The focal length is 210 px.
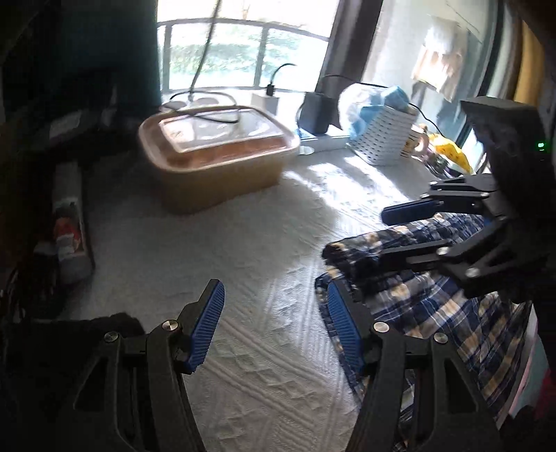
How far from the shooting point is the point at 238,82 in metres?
1.496

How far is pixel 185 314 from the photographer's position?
0.084 metres

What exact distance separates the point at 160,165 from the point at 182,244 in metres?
0.068

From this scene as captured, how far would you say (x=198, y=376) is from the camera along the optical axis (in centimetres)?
10.5

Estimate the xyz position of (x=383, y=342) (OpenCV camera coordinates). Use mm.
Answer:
(39, 41, 65)

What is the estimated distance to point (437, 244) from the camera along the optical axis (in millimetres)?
110

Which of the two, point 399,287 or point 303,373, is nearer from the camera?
point 303,373

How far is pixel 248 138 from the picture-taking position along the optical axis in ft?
0.637

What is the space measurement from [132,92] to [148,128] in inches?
2.75

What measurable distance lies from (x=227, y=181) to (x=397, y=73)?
2.173 m

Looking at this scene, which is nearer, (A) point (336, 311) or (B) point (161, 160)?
(A) point (336, 311)

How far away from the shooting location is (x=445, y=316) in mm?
136

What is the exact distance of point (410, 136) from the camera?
1.141 ft

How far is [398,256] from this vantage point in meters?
0.129

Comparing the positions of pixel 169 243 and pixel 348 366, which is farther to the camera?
pixel 169 243

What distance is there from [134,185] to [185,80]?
167.2cm

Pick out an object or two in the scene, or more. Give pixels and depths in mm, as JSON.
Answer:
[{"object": "white basket", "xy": [382, 136], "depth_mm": 301}, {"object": "white textured cloth", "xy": [271, 264], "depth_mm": 175}, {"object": "tan lidded box", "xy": [215, 153], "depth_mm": 170}]

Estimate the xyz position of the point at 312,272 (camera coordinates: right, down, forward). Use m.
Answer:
(0.030, 0.035, 0.177)
